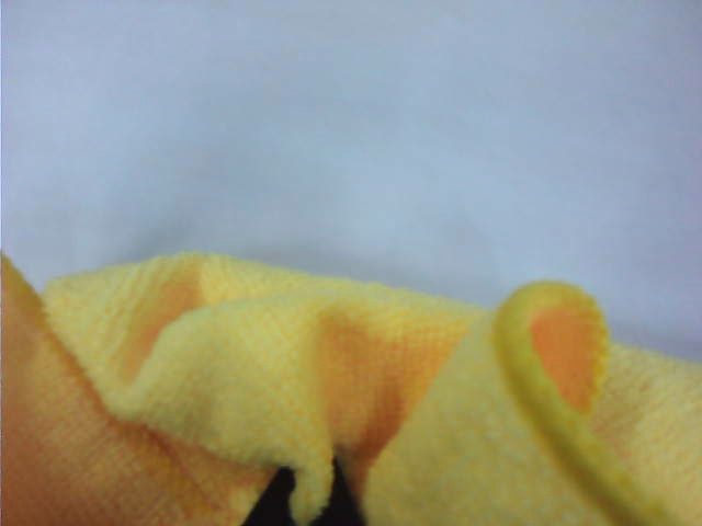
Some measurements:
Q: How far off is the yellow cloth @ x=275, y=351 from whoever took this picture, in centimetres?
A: 9.4
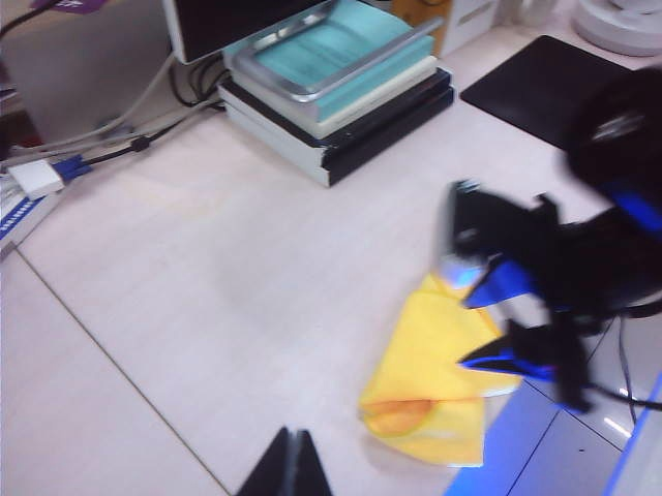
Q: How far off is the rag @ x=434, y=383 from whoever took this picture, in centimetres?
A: 42.1
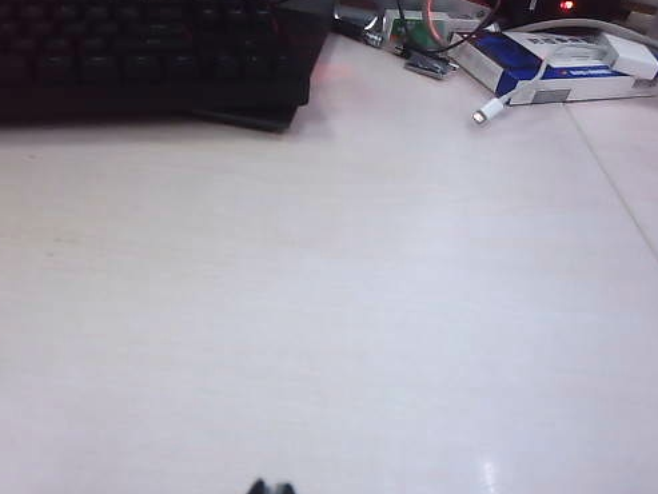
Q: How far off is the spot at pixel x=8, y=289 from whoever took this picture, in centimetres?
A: 26.9
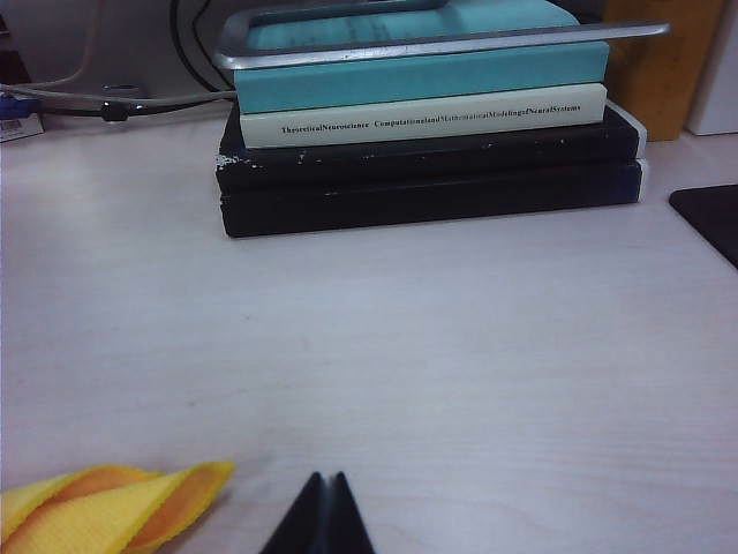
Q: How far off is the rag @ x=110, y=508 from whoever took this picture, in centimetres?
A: 19.1
